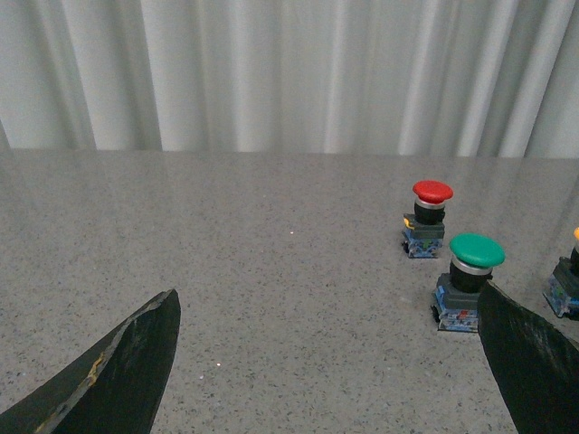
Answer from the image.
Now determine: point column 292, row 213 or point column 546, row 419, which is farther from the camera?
point column 292, row 213

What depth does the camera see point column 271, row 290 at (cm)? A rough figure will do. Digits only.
33

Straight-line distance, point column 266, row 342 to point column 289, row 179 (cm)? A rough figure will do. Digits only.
33

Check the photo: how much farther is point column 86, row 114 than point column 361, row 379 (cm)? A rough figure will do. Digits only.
43

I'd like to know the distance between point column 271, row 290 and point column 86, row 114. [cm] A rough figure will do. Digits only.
57

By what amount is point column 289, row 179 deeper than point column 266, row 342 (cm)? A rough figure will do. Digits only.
28

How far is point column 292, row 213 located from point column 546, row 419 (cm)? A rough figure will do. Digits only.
40

